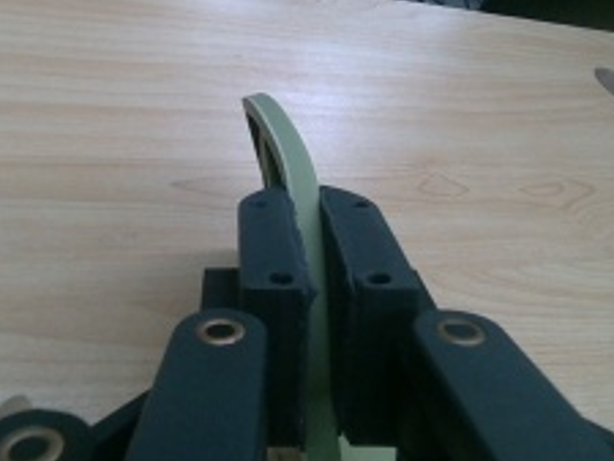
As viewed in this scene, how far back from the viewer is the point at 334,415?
0.09 m

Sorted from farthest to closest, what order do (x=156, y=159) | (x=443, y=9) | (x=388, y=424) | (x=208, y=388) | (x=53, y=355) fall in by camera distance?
(x=443, y=9) → (x=156, y=159) → (x=53, y=355) → (x=388, y=424) → (x=208, y=388)

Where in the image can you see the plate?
(282, 145)

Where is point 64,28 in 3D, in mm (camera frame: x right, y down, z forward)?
(-119, -99, 274)

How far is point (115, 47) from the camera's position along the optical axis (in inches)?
10.98

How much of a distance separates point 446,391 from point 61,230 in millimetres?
172

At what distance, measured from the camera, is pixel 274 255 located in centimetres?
8.6

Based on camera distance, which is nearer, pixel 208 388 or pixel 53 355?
pixel 208 388

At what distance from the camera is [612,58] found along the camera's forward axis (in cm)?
52.2

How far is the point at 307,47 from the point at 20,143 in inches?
7.24

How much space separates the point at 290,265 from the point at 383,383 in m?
0.02

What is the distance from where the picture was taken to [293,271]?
0.08 meters

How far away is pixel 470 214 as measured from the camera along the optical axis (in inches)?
11.88

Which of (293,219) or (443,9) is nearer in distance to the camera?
(293,219)

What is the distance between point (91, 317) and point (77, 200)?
50mm

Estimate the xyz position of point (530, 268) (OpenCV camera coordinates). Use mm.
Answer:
(104, 18, 293)

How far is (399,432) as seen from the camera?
0.08m

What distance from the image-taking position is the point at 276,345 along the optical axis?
80mm
